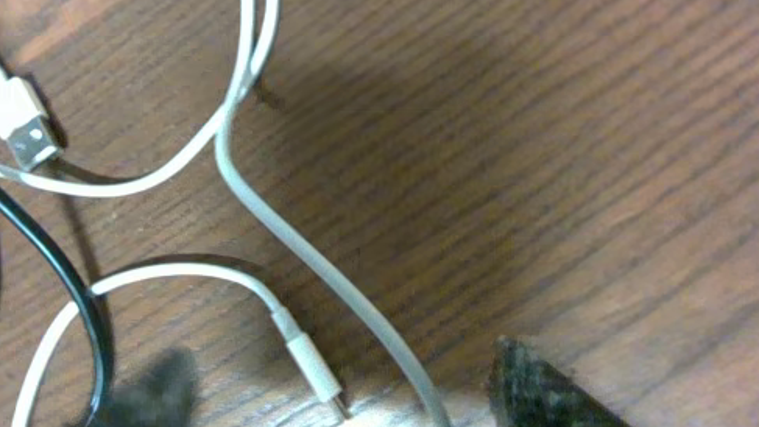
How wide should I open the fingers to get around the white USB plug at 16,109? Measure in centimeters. Probably around 1.6cm.
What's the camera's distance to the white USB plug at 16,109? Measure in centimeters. About 14.8cm from the camera.
